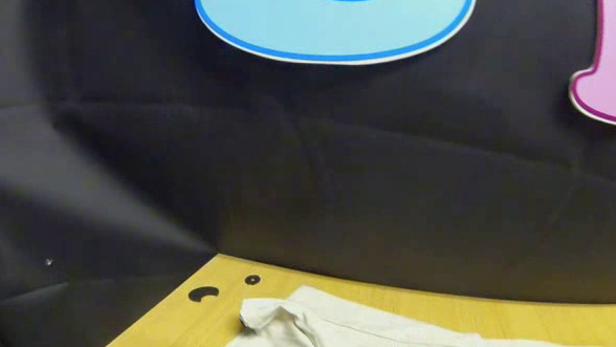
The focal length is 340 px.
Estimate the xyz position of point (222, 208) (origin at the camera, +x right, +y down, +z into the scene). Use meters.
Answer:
(-0.120, 0.054, 0.458)

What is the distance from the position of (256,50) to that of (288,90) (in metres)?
0.058

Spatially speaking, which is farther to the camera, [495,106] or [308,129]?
[308,129]

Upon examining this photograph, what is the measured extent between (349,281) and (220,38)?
41.0cm

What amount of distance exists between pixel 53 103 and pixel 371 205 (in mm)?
509

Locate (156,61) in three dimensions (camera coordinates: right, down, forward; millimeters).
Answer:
(-181, -157, 355)

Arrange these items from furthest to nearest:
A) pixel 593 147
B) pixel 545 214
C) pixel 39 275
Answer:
1. pixel 39 275
2. pixel 545 214
3. pixel 593 147

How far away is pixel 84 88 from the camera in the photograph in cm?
39.6

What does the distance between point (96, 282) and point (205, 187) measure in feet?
1.078

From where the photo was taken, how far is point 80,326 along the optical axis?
17.72 inches

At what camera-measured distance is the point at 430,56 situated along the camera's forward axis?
0.288m

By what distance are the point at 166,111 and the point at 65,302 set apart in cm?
45.5

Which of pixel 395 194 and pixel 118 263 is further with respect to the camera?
pixel 118 263

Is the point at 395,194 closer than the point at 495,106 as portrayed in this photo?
No

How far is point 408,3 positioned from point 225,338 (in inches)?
17.50

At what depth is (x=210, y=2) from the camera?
302 millimetres

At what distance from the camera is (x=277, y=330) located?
0.338 m

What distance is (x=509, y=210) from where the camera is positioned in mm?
332

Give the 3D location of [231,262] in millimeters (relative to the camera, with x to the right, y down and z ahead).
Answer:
(-129, 165, 527)

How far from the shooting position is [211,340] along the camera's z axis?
1.086ft

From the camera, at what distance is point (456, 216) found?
35.7cm

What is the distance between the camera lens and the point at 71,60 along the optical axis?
37.7 cm

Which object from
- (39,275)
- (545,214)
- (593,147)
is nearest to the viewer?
(593,147)
